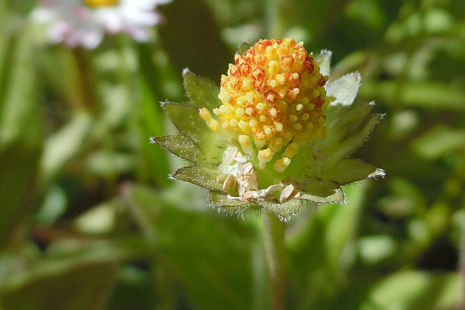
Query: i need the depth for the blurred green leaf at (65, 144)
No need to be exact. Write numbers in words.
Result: Five inches
